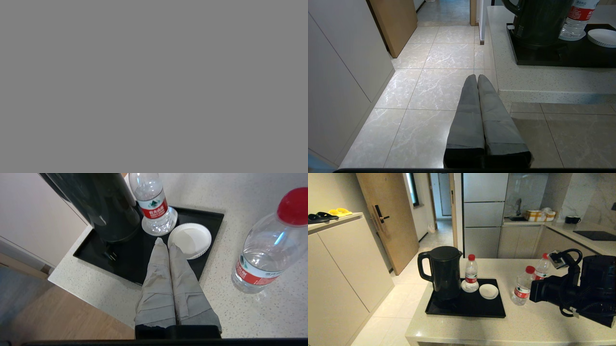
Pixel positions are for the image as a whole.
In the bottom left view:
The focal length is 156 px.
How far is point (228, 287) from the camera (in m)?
0.321
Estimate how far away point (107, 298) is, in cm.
36.5
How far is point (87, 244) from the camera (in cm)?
45.8
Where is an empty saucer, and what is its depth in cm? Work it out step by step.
Location: (190, 239)
Endpoints: (174, 228), (207, 250)
Apparent size = √((207 − 174)² + (250 − 228)²) = 40 px
Actual size ≈ 10.5 cm
Depth = focal length × actual size / apparent size = 156 × 10.5 / 40 = 41.0 cm
